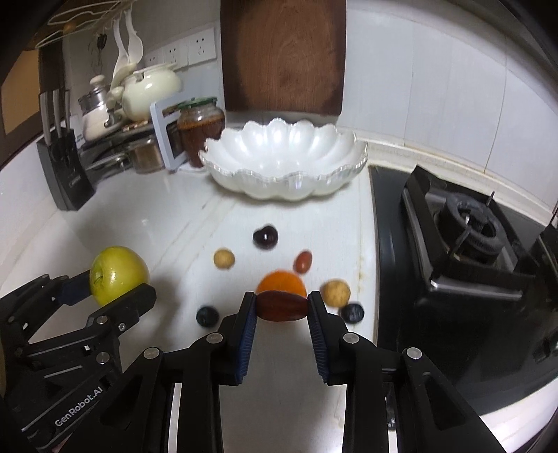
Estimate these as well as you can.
1. If the rule is 'grab the jar unless it is closer to the camera than the dark plum', should the jar be grabbed?
Yes
2. Cropping slivers off the image's lower edge, which object is lost sooner, the dark plum or the jar?
The dark plum
